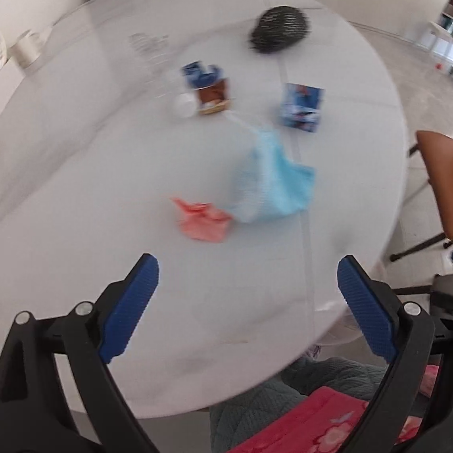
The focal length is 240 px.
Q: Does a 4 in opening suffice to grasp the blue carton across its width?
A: Yes.
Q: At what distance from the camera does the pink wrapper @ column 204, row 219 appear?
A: 10.1 in.
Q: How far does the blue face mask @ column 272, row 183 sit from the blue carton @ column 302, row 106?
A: 6.1 in.
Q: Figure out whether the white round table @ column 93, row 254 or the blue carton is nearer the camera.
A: The white round table.
